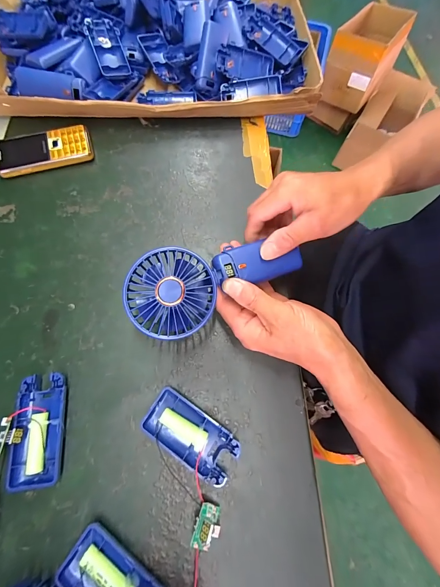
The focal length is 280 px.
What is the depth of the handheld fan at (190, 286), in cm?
27.8
